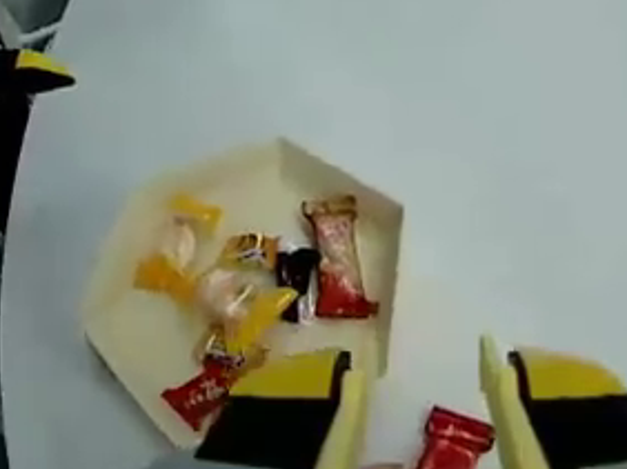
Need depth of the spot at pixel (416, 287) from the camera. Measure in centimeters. 28.8 centimeters
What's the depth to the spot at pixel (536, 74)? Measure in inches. 15.7 inches
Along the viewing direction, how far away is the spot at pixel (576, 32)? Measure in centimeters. 43.9 centimeters
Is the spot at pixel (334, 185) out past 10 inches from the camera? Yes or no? Yes
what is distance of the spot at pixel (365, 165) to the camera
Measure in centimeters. 35.6 centimeters
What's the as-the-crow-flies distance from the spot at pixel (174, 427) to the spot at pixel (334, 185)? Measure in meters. 0.188 meters
